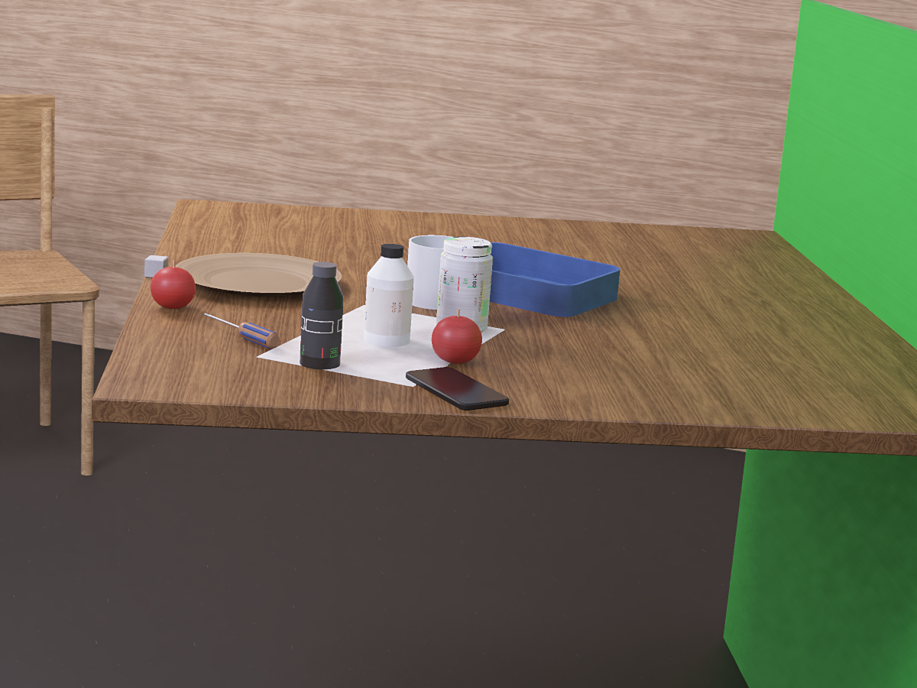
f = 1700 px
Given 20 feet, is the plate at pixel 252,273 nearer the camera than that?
Yes.

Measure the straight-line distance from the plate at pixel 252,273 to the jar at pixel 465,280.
1.4 feet.

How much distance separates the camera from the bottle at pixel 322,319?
6.9 feet.

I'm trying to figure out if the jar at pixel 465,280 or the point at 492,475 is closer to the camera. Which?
The jar at pixel 465,280.

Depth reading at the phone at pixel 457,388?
6.8 feet.

